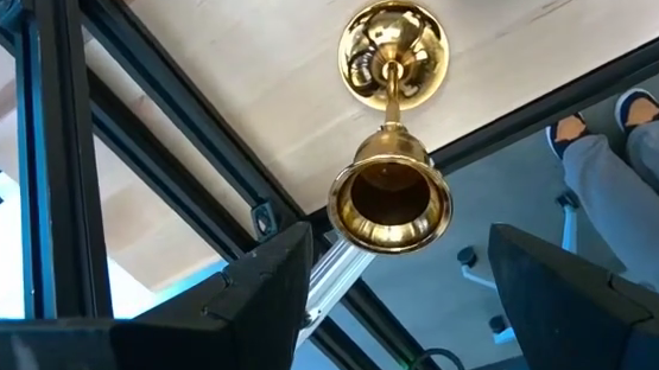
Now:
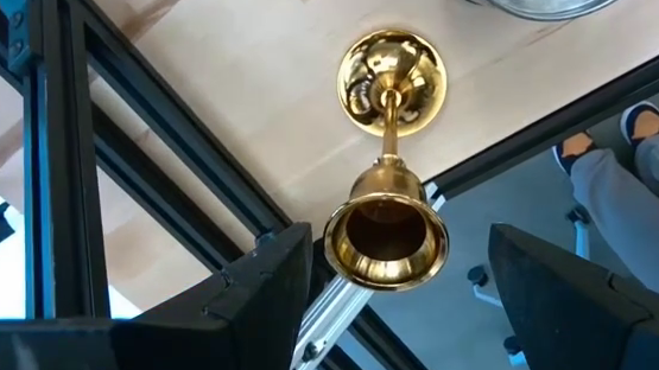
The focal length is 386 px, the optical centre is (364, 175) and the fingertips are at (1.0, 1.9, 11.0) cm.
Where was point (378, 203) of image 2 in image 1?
[382, 169]
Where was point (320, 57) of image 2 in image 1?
[320, 25]
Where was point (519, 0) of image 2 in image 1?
out of view
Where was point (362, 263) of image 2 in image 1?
[366, 227]
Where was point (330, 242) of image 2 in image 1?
[335, 203]
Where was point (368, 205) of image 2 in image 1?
[372, 171]
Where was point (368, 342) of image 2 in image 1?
[359, 312]
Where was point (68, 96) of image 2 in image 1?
[62, 55]
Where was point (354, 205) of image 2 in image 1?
[359, 167]
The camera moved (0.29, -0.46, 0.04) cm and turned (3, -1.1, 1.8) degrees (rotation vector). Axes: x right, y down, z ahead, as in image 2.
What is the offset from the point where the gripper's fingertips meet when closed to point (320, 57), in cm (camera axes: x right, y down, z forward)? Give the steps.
In image 1: (320, 25)
Lens distortion: small
Without the rotation = (320, 25) rotated by (-3, 1.1, -1.8) degrees = (324, 49)
Disparity in y = 49 - 57 = -8 px, too small to triangulate
Depth ~ 24.0 cm
Right of the camera = (x - centre x) * depth / focal length = (320 - 364) * 24.0 / 386 = -2.7 cm
Down from the camera = (y - centre y) * depth / focal length = (57 - 175) * 24.0 / 386 = -7.3 cm
Offset = (right, down, depth) - fingertips = (-2.7, -7.3, 24.0) - (1.0, 1.9, 11.0) = (-3.7, -9.2, 13.0) cm
Between the fingers? no
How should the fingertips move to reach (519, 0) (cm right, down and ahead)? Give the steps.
In image 1: out of view, so can't triangulate
Depth ~ 13.6 cm
Right of the camera = (x - centre x) * depth / focal length = (519 - 364) * 13.6 / 386 = 5.5 cm
Down from the camera = (y - centre y) * depth / focal length = (0 - 175) * 13.6 / 386 = -6.2 cm
Offset = (right, down, depth) - fingertips = (5.5, -6.2, 13.6) - (1.0, 1.9, 11.0) = (4.5, -8.1, 2.6) cm
Between the fingers? no
